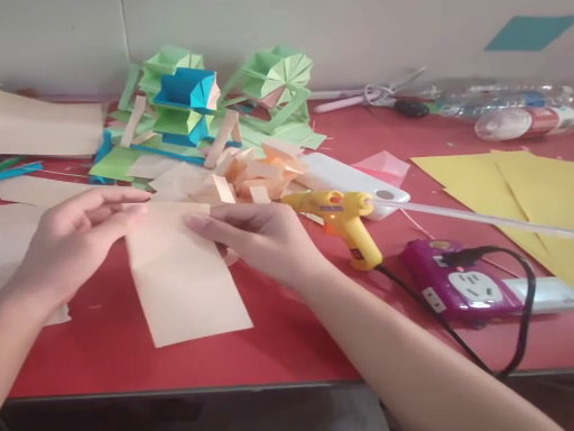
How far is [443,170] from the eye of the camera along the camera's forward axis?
57.4 centimetres

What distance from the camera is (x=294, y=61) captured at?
0.536 metres

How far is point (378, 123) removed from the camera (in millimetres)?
679

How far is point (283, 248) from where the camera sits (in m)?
0.278

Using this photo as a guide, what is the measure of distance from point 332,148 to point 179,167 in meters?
0.249

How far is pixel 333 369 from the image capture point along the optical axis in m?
0.303

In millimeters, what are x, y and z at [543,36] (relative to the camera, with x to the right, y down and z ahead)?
(391, -381, 702)

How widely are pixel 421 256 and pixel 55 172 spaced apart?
444mm

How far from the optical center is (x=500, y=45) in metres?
0.680

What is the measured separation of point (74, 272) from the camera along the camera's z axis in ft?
0.708

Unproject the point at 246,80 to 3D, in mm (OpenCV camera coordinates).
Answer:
(-64, -275, 547)

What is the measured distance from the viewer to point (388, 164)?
1.672ft

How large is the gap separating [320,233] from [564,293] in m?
0.218

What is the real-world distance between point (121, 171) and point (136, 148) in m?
0.063

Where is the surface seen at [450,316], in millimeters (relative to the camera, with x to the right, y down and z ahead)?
(136, 118, 356)

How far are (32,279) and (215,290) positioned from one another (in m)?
0.127

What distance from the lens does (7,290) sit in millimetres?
197

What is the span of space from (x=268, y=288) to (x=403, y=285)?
0.133 metres
